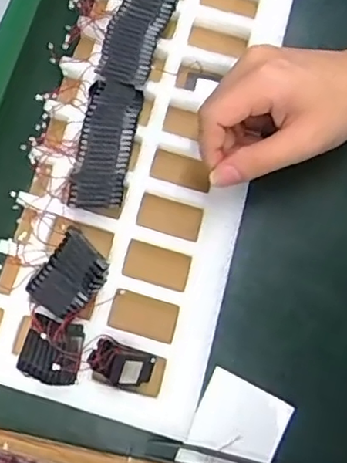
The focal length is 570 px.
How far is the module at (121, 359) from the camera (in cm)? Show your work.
Edges: (89, 354), (150, 377)
Real size ≈ 4.2 cm
Apparent size = √((150 − 89)² + (377 − 354)²) = 65 px
Depth = focal length × real size / apparent size = 570 × 4.2 / 65 = 36.8 cm
